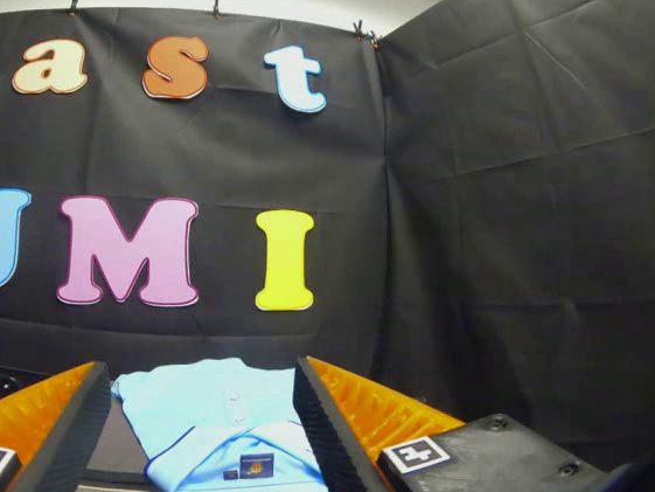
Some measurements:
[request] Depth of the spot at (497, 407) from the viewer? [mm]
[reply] The depth is 789 millimeters.
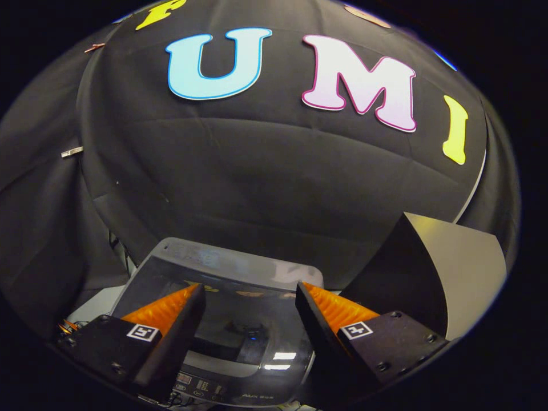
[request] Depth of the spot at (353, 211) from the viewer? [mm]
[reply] The depth is 577 millimeters.
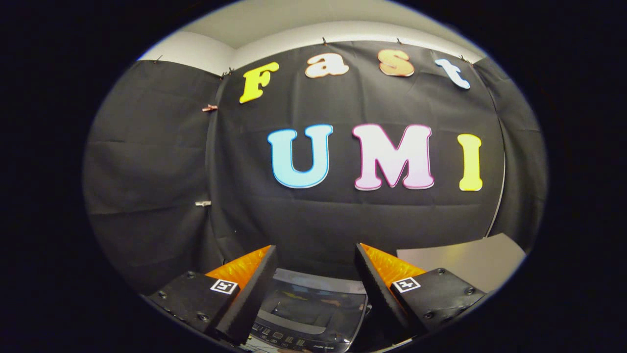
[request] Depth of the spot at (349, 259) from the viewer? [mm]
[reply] The depth is 688 millimeters.
